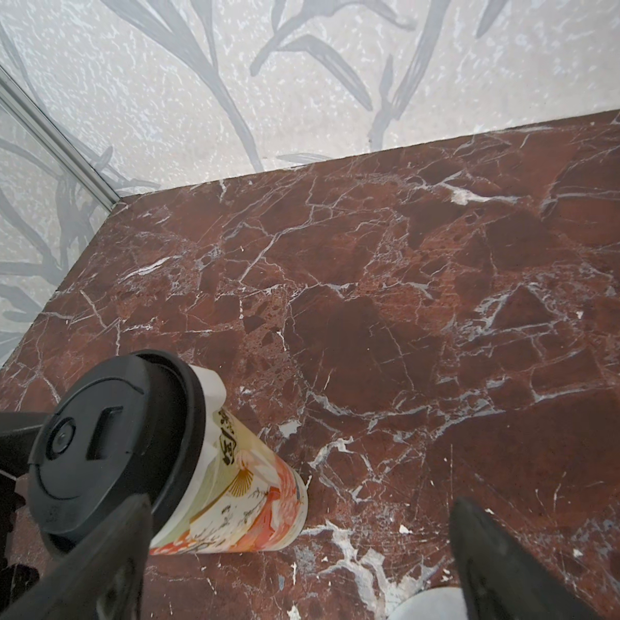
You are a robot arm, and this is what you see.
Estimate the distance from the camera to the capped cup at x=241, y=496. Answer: Judging by eye, the capped cup at x=241, y=496 is 181 millimetres from the camera.
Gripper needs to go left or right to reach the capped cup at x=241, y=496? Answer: In this image, the capped cup at x=241, y=496 sits on the gripper's left.
